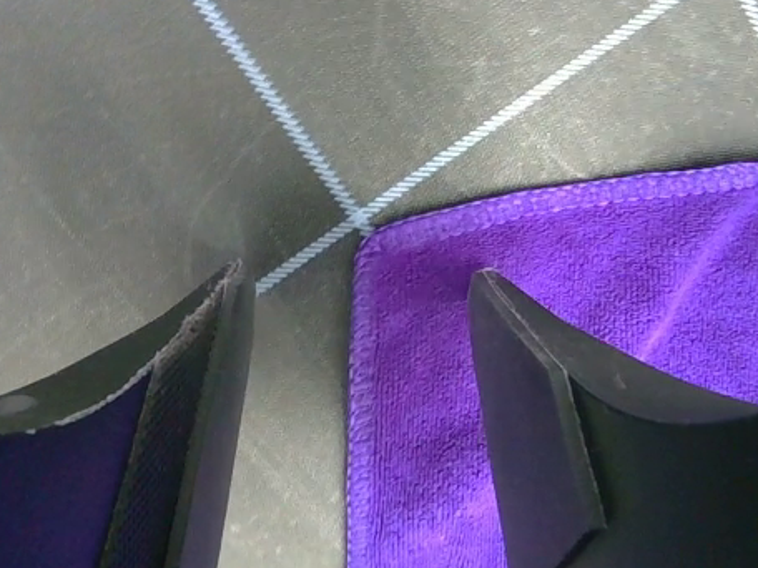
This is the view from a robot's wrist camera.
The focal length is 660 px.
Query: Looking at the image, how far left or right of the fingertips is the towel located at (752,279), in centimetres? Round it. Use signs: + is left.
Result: -10
